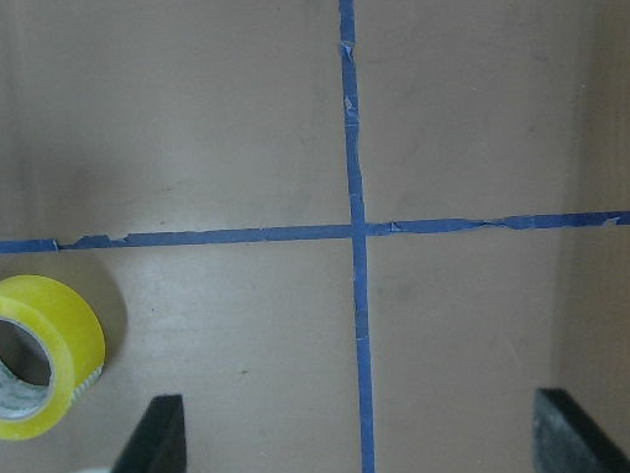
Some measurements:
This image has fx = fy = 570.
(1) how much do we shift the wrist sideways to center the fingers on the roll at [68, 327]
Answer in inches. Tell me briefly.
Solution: It comes to 7 in to the left.
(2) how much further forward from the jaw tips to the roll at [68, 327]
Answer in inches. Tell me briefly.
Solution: Around 10 in to go.
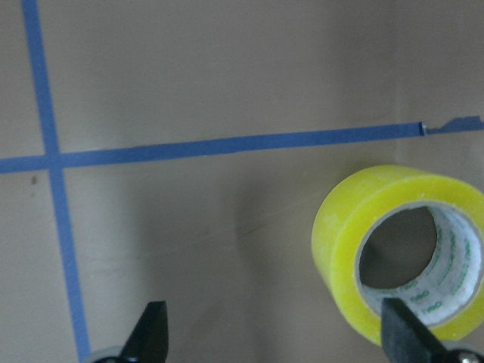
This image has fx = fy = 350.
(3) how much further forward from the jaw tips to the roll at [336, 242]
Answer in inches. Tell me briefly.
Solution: Around 2 in to go.
